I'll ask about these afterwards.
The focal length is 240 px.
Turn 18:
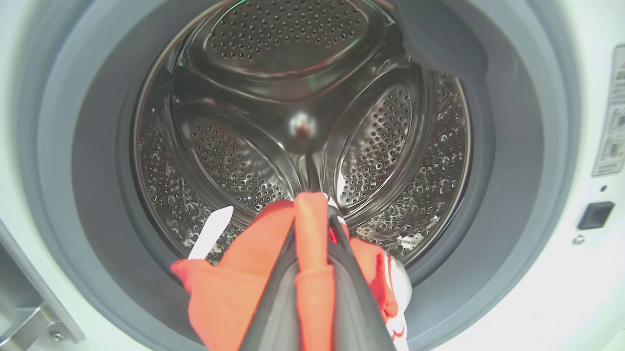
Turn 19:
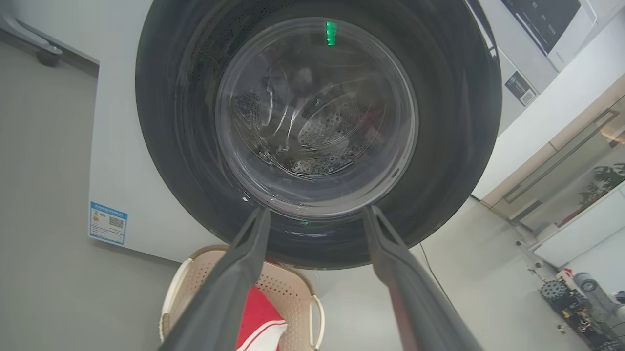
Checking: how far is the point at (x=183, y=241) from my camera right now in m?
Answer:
0.492
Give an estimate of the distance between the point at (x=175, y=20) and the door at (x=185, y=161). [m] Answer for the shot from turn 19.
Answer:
0.187
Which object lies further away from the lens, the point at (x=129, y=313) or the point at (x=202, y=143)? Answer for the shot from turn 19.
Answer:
point at (x=129, y=313)
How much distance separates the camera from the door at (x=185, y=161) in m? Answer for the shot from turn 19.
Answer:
0.365
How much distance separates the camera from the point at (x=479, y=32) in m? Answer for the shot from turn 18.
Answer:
0.125
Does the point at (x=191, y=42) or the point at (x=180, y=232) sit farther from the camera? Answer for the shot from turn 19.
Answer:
point at (x=180, y=232)
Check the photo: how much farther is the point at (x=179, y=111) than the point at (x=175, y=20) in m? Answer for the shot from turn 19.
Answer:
0.069
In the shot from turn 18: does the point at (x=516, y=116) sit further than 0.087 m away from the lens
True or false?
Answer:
True
